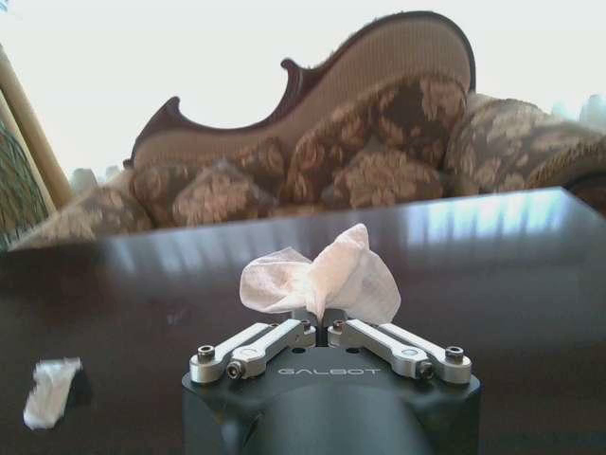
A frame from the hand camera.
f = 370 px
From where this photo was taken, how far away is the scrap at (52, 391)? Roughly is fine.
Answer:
Maybe 32 cm.
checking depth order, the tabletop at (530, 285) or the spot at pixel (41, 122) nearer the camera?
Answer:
That's the tabletop at (530, 285).
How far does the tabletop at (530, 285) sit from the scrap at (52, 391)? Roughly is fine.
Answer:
Somewhere around 47 cm.
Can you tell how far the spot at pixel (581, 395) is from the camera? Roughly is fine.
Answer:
That's 27 cm.
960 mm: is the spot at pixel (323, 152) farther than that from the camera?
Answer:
Yes
